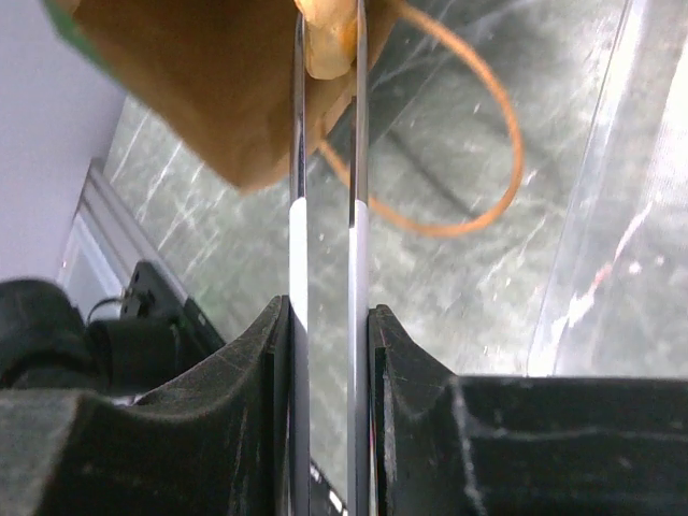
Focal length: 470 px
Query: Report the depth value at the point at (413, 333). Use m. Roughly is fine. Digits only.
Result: 0.25
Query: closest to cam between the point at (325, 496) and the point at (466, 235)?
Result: point at (466, 235)
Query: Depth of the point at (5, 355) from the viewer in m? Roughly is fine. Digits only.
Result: 0.27
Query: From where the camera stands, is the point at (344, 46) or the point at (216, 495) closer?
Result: point at (216, 495)
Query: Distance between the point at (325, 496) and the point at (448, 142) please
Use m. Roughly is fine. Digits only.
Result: 0.22
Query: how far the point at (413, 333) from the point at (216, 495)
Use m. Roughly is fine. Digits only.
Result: 0.19
